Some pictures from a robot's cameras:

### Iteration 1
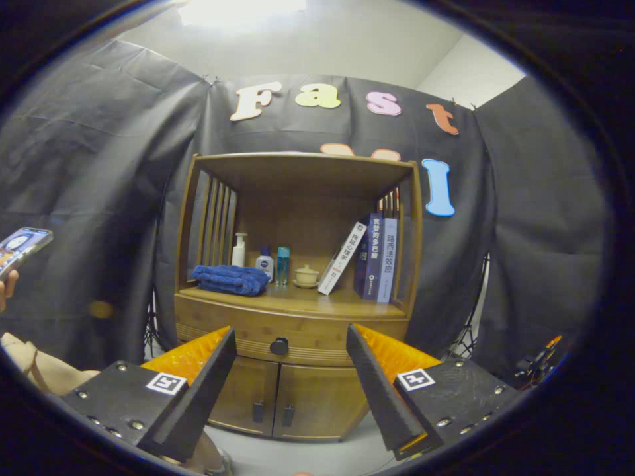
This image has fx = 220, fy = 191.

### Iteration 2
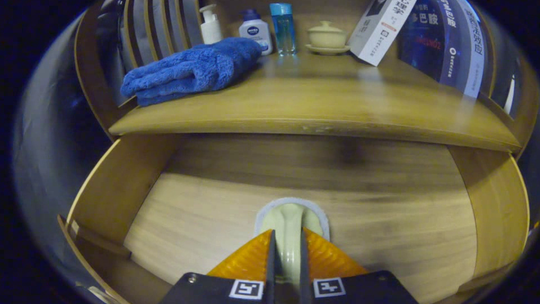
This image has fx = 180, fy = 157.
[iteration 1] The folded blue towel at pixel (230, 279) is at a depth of 481 millimetres.
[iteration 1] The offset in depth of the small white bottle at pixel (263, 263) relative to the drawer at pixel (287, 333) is 312 millimetres.
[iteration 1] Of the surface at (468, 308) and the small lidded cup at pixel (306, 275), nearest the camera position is the small lidded cup at pixel (306, 275).
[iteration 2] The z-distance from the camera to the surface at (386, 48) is 185 millimetres.
